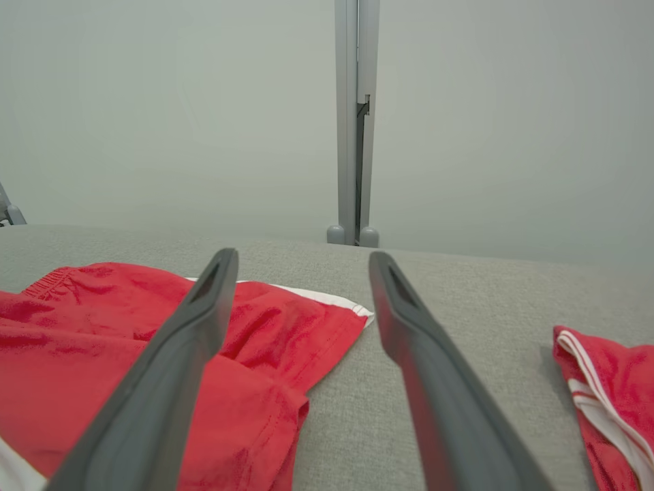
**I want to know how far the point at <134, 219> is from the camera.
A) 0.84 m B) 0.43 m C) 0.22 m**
A

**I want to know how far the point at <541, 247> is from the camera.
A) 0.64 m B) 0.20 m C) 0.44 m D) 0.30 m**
A

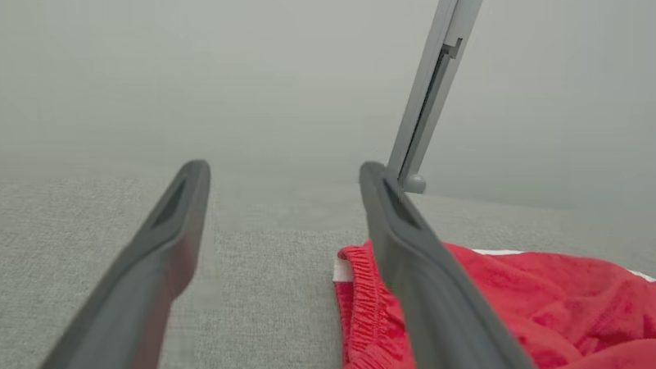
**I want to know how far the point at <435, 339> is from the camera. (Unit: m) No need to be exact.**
0.07 m

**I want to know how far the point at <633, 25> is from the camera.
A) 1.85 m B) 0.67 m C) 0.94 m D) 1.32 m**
B

